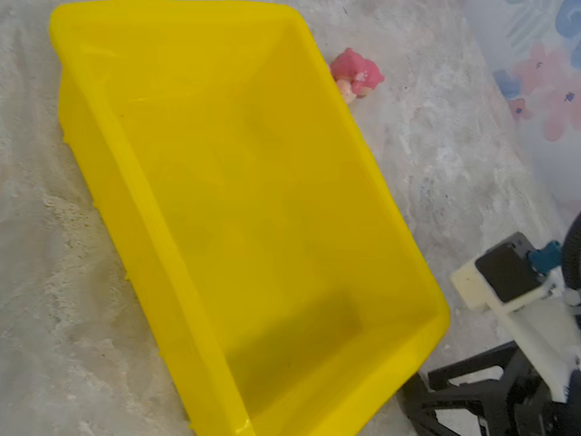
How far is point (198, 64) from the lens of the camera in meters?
0.283

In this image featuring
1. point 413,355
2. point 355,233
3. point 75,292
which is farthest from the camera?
point 355,233

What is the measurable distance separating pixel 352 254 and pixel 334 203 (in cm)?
3.9

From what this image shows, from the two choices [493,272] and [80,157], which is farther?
[493,272]

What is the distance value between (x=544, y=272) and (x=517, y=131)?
479 mm

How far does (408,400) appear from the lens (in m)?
0.333

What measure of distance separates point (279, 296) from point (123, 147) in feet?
0.508

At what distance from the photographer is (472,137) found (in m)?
0.567

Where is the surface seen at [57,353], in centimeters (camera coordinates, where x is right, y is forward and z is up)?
(-12.6, 20.4, -6.8)

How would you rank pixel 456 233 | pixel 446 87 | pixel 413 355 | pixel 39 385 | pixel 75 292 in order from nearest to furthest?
pixel 39 385
pixel 75 292
pixel 413 355
pixel 456 233
pixel 446 87

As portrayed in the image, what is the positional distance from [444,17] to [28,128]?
2.014 ft

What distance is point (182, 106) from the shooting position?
0.303 metres

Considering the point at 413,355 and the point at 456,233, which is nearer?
the point at 413,355

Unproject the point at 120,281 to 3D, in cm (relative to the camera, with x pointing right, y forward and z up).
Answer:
(-10.4, 23.6, -3.7)

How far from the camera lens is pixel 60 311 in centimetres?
21.2

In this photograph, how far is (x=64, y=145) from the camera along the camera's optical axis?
246mm

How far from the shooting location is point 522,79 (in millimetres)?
717

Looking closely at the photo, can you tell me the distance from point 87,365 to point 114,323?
25mm

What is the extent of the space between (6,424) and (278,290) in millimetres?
178

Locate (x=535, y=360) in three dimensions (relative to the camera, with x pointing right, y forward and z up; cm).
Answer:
(14.5, 25.1, -8.0)

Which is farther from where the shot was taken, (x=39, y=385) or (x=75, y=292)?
(x=75, y=292)

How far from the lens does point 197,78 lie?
295 millimetres

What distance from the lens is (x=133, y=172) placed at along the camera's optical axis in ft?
0.607
